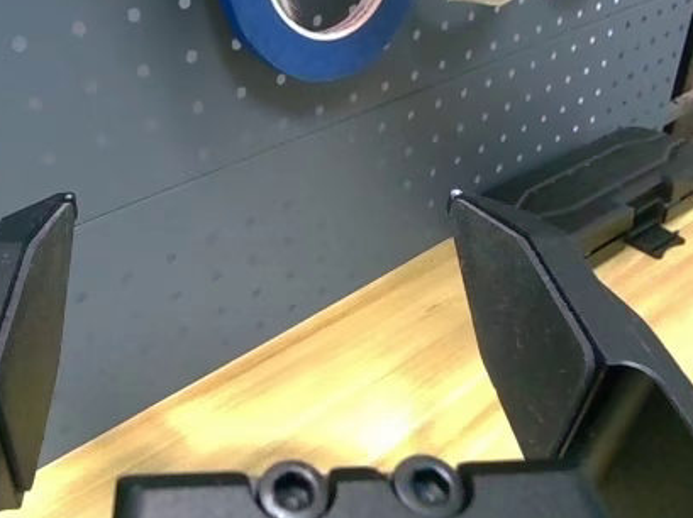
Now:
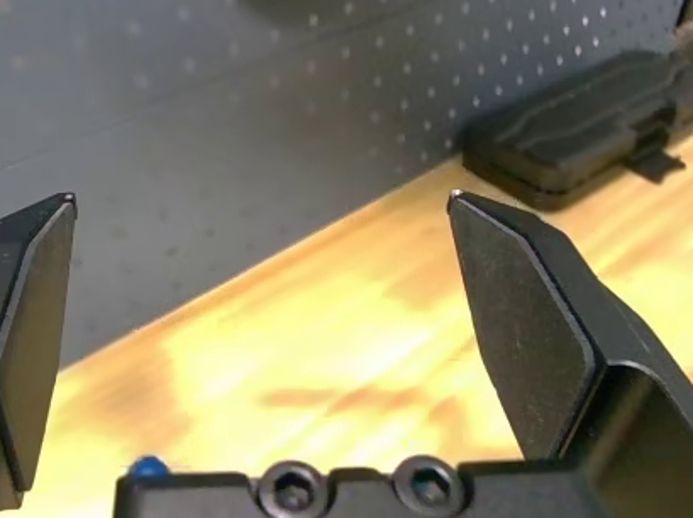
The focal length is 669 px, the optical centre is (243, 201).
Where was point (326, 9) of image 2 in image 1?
[332, 100]
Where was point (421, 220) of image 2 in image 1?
[426, 297]
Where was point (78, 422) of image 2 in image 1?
[87, 503]
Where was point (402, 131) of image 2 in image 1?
[406, 209]
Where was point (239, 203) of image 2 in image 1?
[249, 282]
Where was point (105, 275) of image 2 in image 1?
[120, 353]
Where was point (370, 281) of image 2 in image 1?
[377, 358]
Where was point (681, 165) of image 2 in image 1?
[680, 240]
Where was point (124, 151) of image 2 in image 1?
[140, 235]
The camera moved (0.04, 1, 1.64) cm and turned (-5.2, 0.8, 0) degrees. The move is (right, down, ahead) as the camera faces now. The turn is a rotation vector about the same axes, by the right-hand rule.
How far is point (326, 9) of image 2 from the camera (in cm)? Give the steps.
Match in image 1: (332, 100)
Lens distortion: small
Corrected for the turn = (332, 100) rotated by (5.2, -0.8, 0) degrees = (324, 37)
Shift in y = 37 − 9 = 28 px
Pixels from centre = 37 − 201 = -164 px
Depth = (focal length × move down − pixels from centre × move ahead) / shift = (669 × 1 − (-164) × 1.64) / 28 = (669 − (-268.96)) / 28 = 937.96 / 28 = 33.5 cm
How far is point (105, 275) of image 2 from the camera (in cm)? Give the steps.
Match in image 1: (120, 353)
Lens distortion: small
Corrected for the turn = (120, 353) rotated by (5.2, -0.8, 0) degrees = (112, 291)
Shift in y = 291 − 275 = 16 px
Pixels from centre = 291 − 201 = 90 px
Depth = (focal length × move down − pixels from centre × move ahead) / shift = (669 × 1 − 90 × 1.64) / 16 = (669 − 147.6) / 16 = 521.4 / 16 = 32.6 cm
